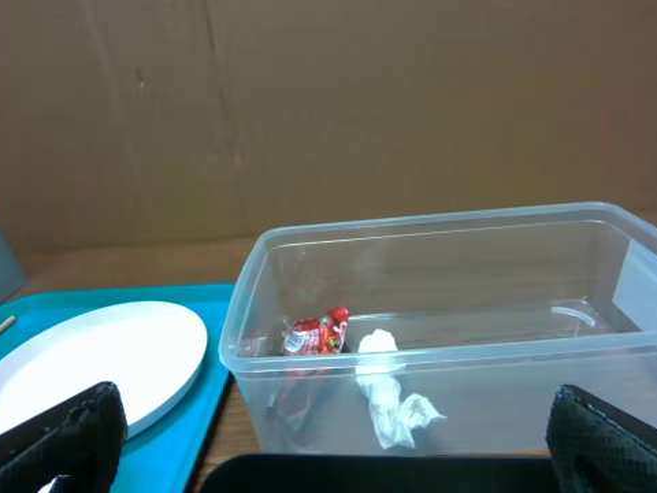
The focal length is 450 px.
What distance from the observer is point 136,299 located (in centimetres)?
50.5

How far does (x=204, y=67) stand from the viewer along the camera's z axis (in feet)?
1.807

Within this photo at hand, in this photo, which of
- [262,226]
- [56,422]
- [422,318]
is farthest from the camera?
[262,226]

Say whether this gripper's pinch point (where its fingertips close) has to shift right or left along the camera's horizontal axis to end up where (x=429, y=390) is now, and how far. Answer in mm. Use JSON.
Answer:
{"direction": "right", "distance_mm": 59}

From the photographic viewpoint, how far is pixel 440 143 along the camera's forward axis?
1.911ft

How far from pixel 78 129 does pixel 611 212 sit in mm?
628

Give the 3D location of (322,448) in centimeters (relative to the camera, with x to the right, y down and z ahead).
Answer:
(-0.4, 13.5, 29.6)

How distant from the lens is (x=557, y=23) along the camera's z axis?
1.689 feet

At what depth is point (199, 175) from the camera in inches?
24.20

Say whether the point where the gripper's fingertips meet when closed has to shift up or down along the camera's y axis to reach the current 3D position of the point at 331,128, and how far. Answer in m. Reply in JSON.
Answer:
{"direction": "up", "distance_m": 0.189}

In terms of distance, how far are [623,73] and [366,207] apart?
0.360 m

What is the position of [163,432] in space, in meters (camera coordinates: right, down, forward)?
(-0.124, 0.139, 0.334)

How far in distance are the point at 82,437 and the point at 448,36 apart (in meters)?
0.561

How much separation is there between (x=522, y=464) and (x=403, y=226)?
21.8 centimetres

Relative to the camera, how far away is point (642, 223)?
1.158 ft

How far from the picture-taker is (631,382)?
0.839 feet

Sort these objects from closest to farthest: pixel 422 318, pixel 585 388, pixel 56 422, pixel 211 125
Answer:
pixel 56 422
pixel 585 388
pixel 422 318
pixel 211 125

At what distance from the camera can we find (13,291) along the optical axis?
56.4 centimetres

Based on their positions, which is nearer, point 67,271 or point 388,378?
point 388,378

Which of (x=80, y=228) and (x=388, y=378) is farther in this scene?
(x=80, y=228)

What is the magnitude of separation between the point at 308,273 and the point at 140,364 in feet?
0.566

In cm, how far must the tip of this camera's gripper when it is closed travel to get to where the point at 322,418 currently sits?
19.9

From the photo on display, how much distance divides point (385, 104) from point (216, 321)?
1.098ft

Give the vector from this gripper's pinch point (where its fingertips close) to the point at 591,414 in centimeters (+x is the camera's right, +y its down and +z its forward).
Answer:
(4.7, -0.4, -1.5)

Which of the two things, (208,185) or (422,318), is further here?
(208,185)

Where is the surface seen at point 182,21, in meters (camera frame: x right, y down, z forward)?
(-0.174, -0.269, 0.527)

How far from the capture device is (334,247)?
411 millimetres
